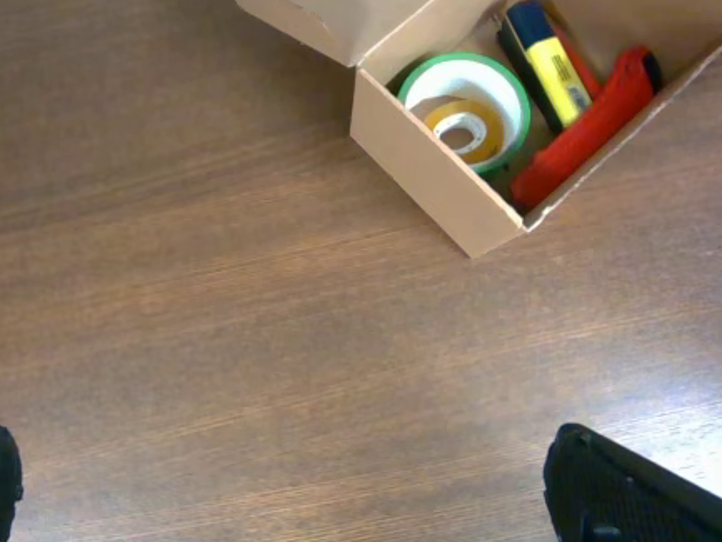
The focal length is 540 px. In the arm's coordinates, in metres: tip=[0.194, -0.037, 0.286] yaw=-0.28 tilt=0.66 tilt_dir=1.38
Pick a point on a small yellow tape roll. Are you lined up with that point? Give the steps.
Small yellow tape roll: pixel (466, 115)
Going straight down, the gripper lands at: (314, 389)
Gap right in the picture ≈ 0.113 m
Gap up in the picture ≈ 0.200 m
Picture right, in the arm's axes = (cos(yaw), sin(yaw)) = (cos(-0.28), sin(-0.28)) = (0.961, -0.276)
Picture up, in the arm's axes = (-sin(yaw), cos(yaw)) = (0.276, 0.961)
Move = gap right × picture right + gap up × picture up = 0.113 × (0.961, -0.276) + 0.200 × (0.276, 0.961) = (0.164, 0.161) m
New position = tip + move = (0.194, -0.037) + (0.164, 0.161) = (0.358, 0.124) m
Length of the move = √(0.164² + 0.161²) = 0.230 m
Lined up (within 0.02 m)? 0.230 ≥ 0.02, so no
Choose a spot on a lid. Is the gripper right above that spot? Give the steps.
Lid: pixel (337, 0)
Going straight down, the gripper lands at: (314, 389)
Gap right in the picture ≈ 0.016 m
Gap up in the picture ≈ 0.243 m
Picture right, in the arm's axes = (cos(yaw), sin(yaw)) = (cos(-0.28), sin(-0.28)) = (0.961, -0.276)
Picture up, in the arm's axes = (-sin(yaw), cos(yaw)) = (0.276, 0.961)
Move = gap right × picture right + gap up × picture up = 0.016 × (0.961, -0.276) + 0.243 × (0.276, 0.961) = (0.082, 0.229) m
New position = tip + move = (0.194, -0.037) + (0.082, 0.229) = (0.276, 0.192) m
Length of the move = √(0.082² + 0.229²) = 0.243 m
Lined up (within 0.02 m)? 0.243 ≥ 0.02, so no
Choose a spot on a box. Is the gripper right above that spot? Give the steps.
Box: pixel (384, 10)
Going straight down, the gripper lands at: (314, 389)
Gap right in the picture ≈ 0.044 m
Gap up in the picture ≈ 0.229 m
Picture right, in the arm's axes = (cos(yaw), sin(yaw)) = (cos(-0.28), sin(-0.28)) = (0.961, -0.276)
Picture up, in the arm's axes = (-sin(yaw), cos(yaw)) = (0.276, 0.961)
Move = gap right × picture right + gap up × picture up = 0.044 × (0.961, -0.276) + 0.229 × (0.276, 0.961) = (0.105, 0.208) m
New position = tip + move = (0.194, -0.037) + (0.105, 0.208) = (0.299, 0.171) m
Length of the move = √(0.105² + 0.208²) = 0.233 m
Lined up (within 0.02 m)? 0.233 ≥ 0.02, so no
